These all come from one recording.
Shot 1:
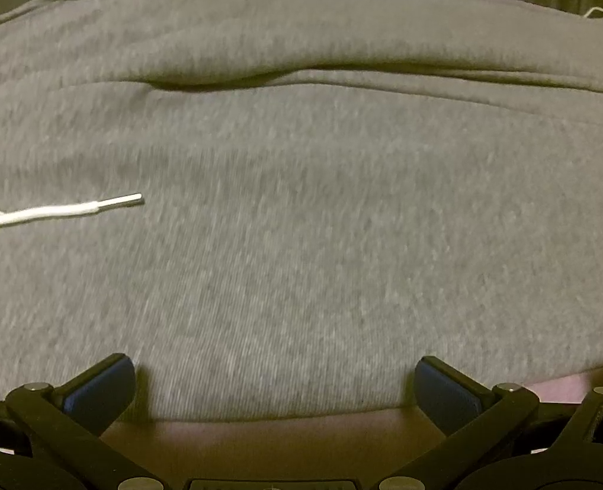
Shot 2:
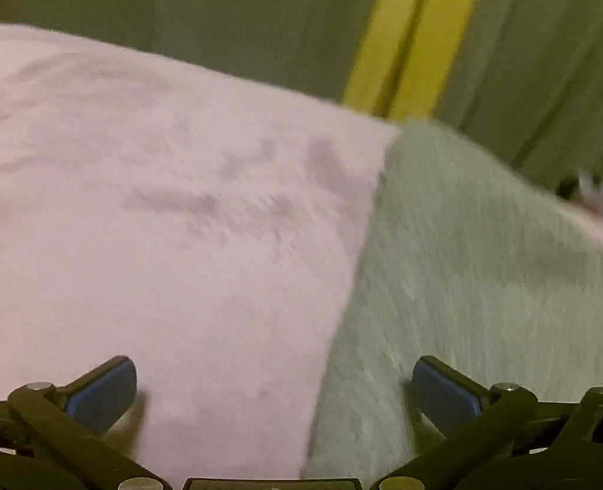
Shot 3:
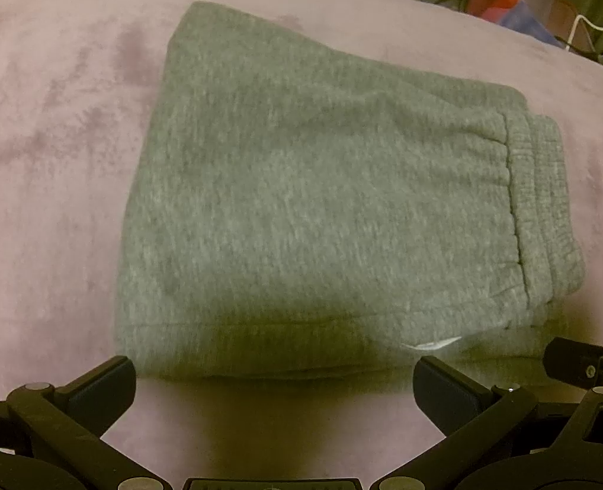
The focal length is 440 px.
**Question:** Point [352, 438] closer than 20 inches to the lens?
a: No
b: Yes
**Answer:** b

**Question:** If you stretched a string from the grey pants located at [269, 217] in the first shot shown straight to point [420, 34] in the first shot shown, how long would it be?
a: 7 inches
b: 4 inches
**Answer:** a

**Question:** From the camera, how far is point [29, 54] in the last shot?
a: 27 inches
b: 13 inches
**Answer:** b

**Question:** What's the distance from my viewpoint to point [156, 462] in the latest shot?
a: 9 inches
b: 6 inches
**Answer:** a

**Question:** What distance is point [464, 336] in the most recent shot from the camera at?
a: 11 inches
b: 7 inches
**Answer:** a

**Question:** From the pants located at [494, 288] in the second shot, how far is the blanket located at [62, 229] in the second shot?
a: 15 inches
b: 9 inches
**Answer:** b

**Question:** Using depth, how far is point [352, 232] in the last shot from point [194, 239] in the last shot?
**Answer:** 4 inches.

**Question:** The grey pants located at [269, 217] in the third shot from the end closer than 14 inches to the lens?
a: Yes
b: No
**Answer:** a

